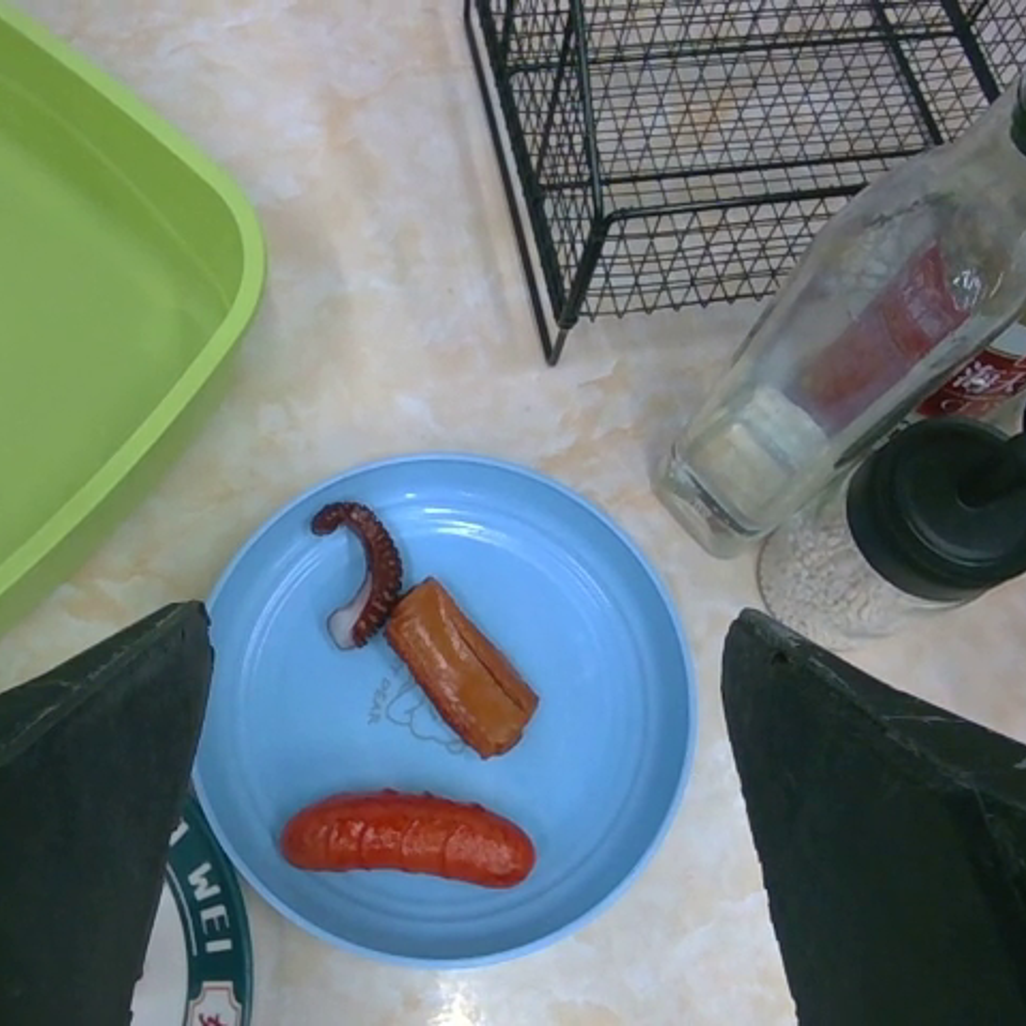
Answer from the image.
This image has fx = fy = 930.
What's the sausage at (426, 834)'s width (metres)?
0.027 metres.

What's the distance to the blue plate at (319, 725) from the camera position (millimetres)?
373 millimetres.

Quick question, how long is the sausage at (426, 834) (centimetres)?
9.2 centimetres.

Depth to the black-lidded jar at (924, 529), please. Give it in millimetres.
304 millimetres.

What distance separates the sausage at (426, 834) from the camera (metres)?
0.339 metres.

